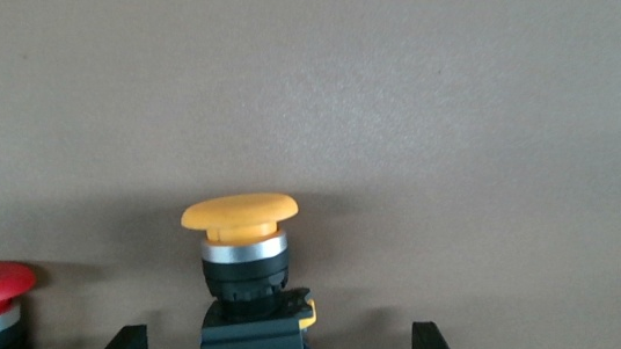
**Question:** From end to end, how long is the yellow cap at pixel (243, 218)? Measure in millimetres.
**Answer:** roughly 35 mm

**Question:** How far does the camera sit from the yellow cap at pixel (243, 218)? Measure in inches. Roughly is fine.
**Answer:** roughly 6 in

